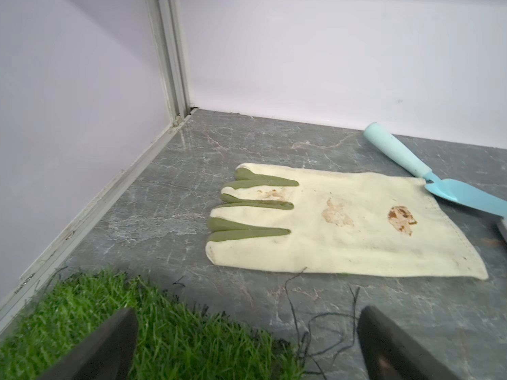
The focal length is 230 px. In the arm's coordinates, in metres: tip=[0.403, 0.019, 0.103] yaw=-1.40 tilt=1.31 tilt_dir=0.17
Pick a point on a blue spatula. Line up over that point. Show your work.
Blue spatula: pixel (457, 192)
Spot straight below the gripper: (242, 365)
Offset right in the image ≈ 0.261 m
Offset up in the image ≈ 0.166 m
Image right, in the arm's axes = (cos(yaw), sin(yaw)) = (cos(-1.40), sin(-1.40)) = (0.170, -0.985)
Image up, in the arm's axes = (-sin(yaw), cos(yaw)) = (0.985, 0.170)
Move = offset right × image right + offset up × image up = 0.261 × (0.170, -0.985) + 0.166 × (0.985, 0.170) = (0.208, -0.229) m
New position = tip + move = (0.403, 0.019) + (0.208, -0.229) = (0.611, -0.210) m
Distance to move = √(0.208² + (-0.229)²) = 0.309 m
Lined up already (within 0.02 m)? 0.309 ≥ 0.02, so no
